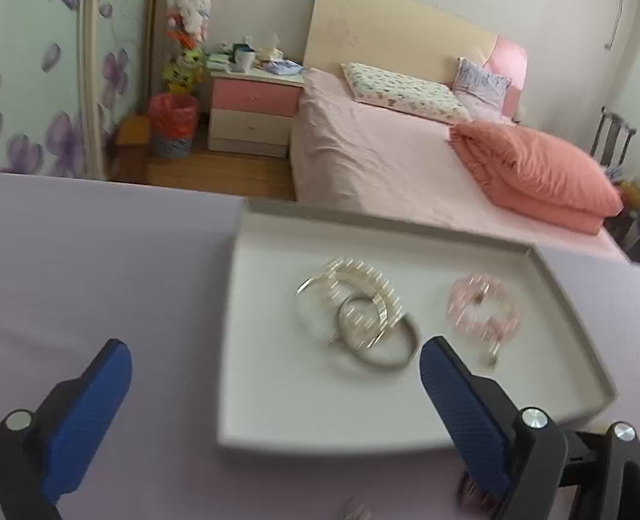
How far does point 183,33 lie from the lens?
1.530m

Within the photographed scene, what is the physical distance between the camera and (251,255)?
30.2 cm

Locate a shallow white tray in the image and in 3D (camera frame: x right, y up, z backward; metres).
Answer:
[279,416], at (-0.022, -0.094, -0.207)

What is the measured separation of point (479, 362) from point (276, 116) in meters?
1.753

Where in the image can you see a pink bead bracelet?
(483, 308)

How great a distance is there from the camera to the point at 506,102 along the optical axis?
2.099 meters

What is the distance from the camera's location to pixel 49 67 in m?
0.778

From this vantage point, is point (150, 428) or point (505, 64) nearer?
point (150, 428)

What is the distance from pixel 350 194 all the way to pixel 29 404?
3.177ft

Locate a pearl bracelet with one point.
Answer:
(357, 272)

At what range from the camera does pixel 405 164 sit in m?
1.255

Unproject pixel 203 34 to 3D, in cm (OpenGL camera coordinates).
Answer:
(-58.4, 117.9, -160.1)

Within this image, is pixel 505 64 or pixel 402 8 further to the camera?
pixel 505 64

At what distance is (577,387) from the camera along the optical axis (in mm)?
274

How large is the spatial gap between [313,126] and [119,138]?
0.850 m

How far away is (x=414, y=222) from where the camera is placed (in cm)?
34.6

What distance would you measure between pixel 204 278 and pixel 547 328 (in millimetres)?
335

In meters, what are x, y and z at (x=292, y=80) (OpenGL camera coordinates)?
(-0.122, 0.886, -1.680)

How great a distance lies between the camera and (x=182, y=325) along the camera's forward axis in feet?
0.779
